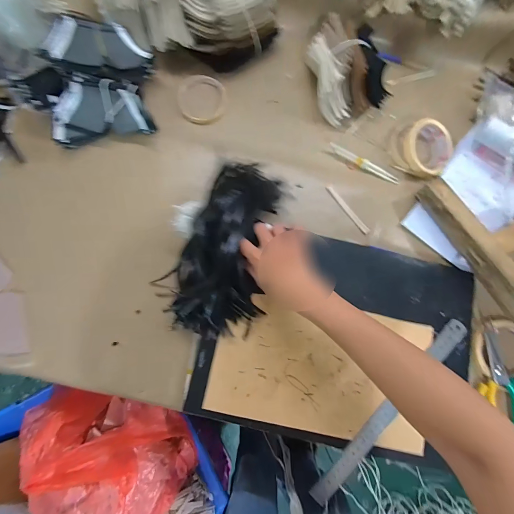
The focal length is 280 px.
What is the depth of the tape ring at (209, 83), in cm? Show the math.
Edge pixels: (201, 74), (201, 125)
True span ≈ 8.8 cm
Span in pixels = 125 − 74 = 51 px
Distance = focal length × true span / span in pixels = 280 × 8.8 / 51 = 48.3 cm
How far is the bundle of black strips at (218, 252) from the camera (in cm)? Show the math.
Edge pixels: (240, 163), (214, 335)
True span ≈ 26.2 cm
Span in pixels = √((240 − 214)² + (335 − 163)²) = 174 px
Distance = focal length × true span / span in pixels = 280 × 26.2 / 174 = 42.2 cm
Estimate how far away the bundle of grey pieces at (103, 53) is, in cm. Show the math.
Edge pixels: (41, 45), (153, 66)
True span ≈ 17.9 cm
Span in pixels = √((153 − 41)² + (66 − 45)²) = 114 px
Distance = focal length × true span / span in pixels = 280 × 17.9 / 114 = 44.0 cm
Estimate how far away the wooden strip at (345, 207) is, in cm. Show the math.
Edge pixels: (326, 186), (368, 234)
True span ≈ 10.9 cm
Span in pixels = √((368 − 326)² + (234 − 186)²) = 64 px
Distance = focal length × true span / span in pixels = 280 × 10.9 / 64 = 47.7 cm
